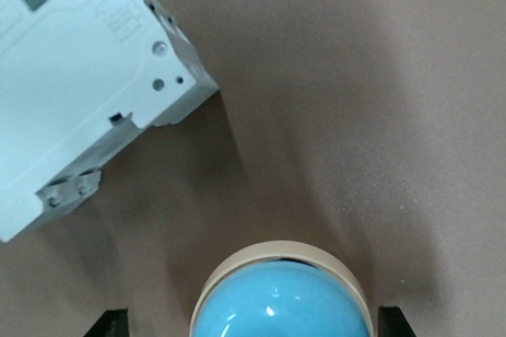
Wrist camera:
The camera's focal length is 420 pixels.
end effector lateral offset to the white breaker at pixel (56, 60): Left by 0.050 m
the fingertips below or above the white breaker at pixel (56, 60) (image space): Below
